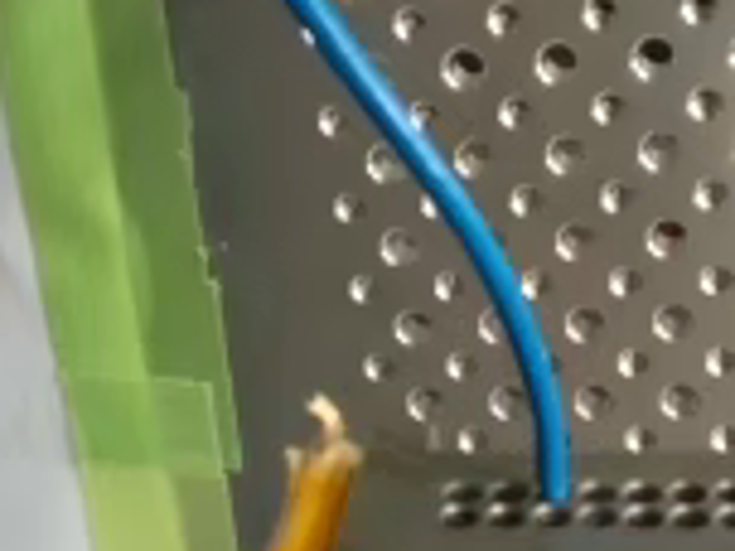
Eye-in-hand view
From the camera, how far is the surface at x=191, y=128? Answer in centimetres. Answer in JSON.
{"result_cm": 32.8}
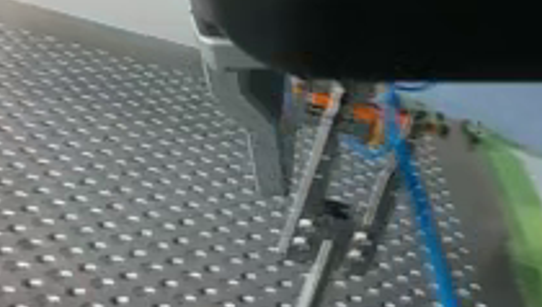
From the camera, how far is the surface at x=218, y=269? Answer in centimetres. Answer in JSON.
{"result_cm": 43.1}
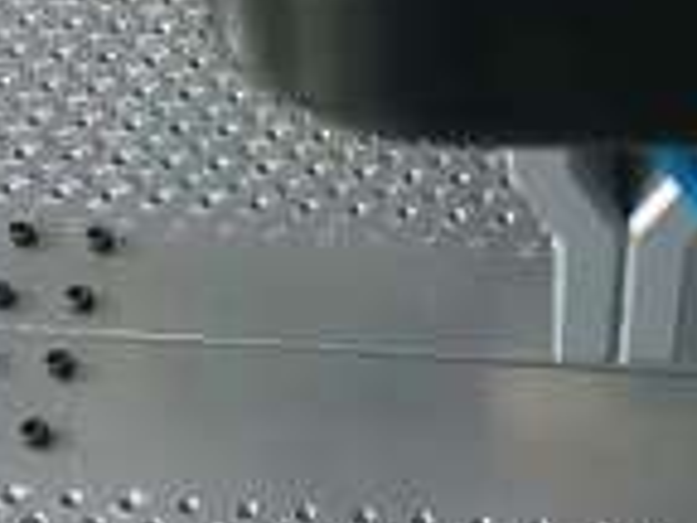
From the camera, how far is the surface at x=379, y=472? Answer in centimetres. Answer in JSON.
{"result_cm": 51.3}
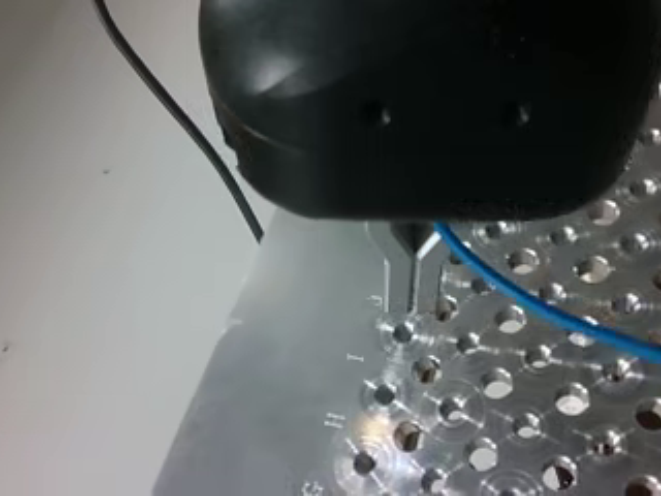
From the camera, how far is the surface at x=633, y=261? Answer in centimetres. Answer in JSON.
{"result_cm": 17.9}
